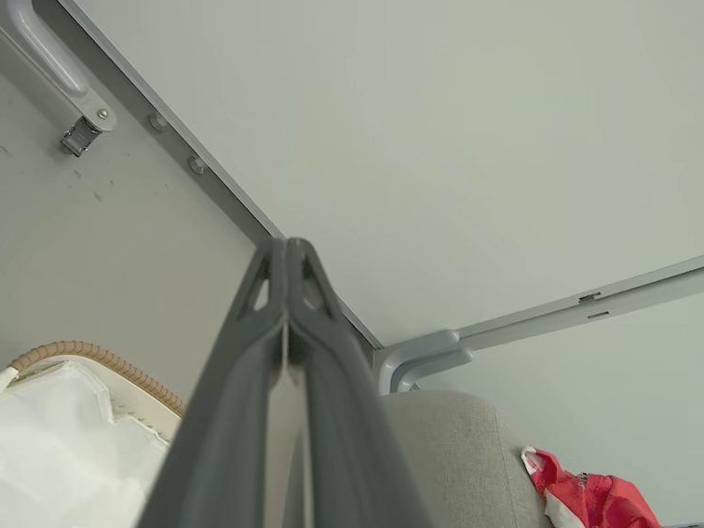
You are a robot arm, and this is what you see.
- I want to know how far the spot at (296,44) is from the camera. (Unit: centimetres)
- approx. 59.0 centimetres
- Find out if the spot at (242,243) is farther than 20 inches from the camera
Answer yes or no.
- yes
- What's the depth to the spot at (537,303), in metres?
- approx. 0.898 metres
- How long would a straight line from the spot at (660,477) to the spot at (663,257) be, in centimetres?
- approx. 75.7 centimetres
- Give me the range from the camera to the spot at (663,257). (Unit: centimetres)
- approx. 81.1 centimetres
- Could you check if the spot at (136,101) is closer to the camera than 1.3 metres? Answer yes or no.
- yes
